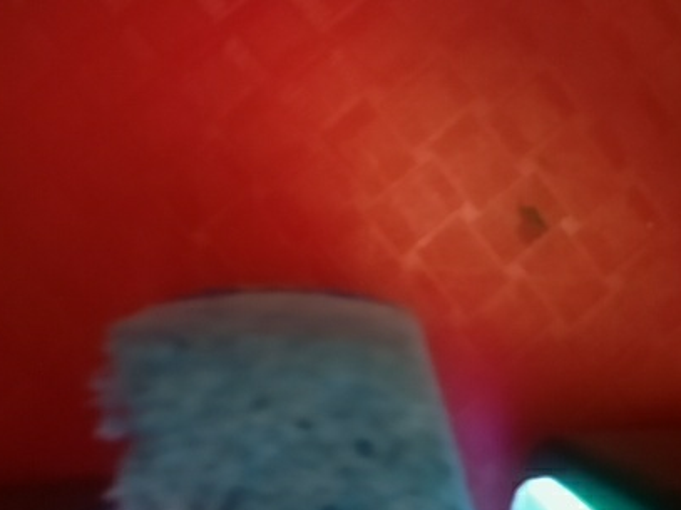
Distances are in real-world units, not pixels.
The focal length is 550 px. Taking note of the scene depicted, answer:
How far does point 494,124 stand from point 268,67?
25 millimetres

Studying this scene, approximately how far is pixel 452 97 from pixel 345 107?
0.01m

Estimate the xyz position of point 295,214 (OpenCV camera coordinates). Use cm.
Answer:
(-0.5, -0.4, 6.0)

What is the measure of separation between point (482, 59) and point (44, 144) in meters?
0.05

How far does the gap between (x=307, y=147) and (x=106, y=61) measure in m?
0.02

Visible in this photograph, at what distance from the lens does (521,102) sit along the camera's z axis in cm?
6.0

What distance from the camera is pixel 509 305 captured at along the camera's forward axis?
6.1cm

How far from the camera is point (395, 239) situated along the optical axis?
0.06 metres

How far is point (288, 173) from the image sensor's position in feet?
0.20

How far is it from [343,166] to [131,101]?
0.077 feet

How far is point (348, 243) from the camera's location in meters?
0.06

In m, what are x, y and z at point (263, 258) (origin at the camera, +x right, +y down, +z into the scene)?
(-0.008, 0.000, 0.060)

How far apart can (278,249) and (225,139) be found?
1.3 centimetres

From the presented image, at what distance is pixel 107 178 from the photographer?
0.06 m

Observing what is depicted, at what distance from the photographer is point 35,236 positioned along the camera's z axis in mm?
58

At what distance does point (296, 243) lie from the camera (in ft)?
0.20

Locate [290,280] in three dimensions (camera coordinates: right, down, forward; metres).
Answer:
(-0.005, 0.003, 0.060)

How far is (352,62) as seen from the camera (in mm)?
60
